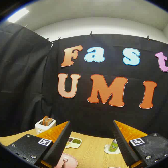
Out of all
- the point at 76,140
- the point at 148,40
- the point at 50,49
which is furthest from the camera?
the point at 50,49

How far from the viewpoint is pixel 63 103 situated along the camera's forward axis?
3.376 feet

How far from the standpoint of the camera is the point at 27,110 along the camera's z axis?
0.869 metres

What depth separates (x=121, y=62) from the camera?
0.835 metres

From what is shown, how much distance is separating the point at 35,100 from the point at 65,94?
44.9cm

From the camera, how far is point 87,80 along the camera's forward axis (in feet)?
3.077

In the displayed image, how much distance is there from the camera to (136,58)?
783 millimetres

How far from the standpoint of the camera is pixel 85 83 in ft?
3.090

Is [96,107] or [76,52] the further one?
[76,52]

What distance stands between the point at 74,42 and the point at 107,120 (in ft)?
4.300

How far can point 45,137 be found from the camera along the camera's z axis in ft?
0.267

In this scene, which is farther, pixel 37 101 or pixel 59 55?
pixel 59 55

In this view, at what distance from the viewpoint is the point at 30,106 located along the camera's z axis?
914 millimetres

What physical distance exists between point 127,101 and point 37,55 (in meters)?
1.380

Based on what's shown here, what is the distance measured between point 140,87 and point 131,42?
70.6 cm

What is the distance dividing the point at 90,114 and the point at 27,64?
1.109 metres

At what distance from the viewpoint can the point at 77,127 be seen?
2.963 ft

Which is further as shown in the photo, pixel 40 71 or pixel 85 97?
pixel 40 71

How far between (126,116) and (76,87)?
67.9 cm

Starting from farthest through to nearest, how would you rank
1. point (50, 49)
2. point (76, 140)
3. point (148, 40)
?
point (50, 49) → point (148, 40) → point (76, 140)

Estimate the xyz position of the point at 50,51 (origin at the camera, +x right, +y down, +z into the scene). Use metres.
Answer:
(-0.575, -0.622, 1.216)

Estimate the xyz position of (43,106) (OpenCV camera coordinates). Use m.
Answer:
(-0.590, 0.357, 1.052)

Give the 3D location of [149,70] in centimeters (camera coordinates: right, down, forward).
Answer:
(72.2, -18.7, 70.1)
